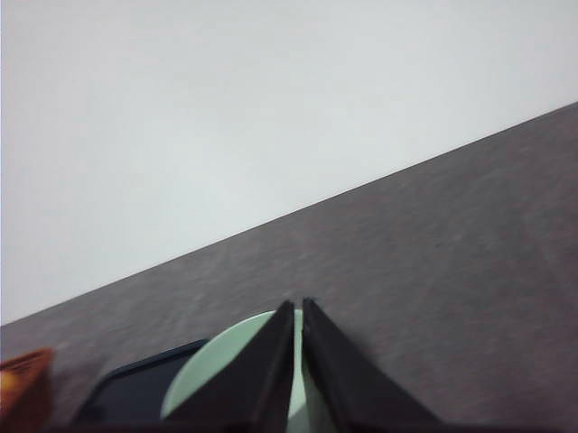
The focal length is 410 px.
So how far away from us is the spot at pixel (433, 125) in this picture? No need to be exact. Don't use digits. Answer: Sixty-nine centimetres.
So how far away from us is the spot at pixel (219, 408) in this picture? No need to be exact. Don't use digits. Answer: Seven centimetres.
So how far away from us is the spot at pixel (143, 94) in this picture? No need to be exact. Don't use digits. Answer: Sixty-nine centimetres.
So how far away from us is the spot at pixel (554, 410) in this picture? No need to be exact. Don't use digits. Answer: Twenty-four centimetres.
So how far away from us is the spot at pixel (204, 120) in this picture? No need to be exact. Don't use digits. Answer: Seventy-one centimetres.
